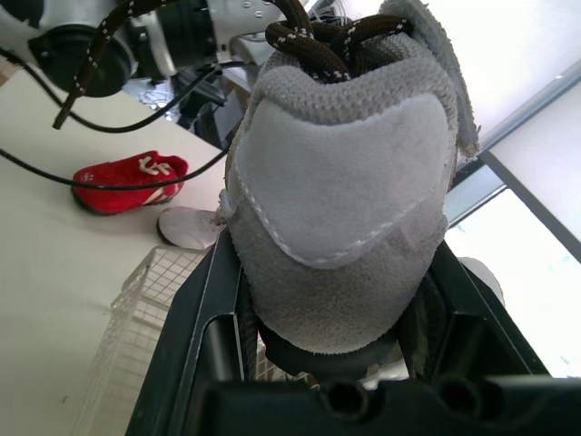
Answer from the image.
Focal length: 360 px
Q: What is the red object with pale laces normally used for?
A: Wearing on the foot
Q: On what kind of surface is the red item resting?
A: A plain, pale, flat surface
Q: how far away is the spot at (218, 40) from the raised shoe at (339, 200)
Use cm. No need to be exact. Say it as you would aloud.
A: Twenty-seven centimetres.
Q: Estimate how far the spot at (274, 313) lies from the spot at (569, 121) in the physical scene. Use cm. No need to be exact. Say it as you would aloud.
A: One hundred fourteen centimetres.
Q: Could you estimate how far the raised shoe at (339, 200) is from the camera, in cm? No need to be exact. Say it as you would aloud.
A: Six centimetres.
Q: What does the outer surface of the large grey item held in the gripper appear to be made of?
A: It appears to be made of suede-like material with some woven fabric.
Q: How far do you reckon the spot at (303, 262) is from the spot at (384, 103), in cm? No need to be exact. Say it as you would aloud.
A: Three centimetres.
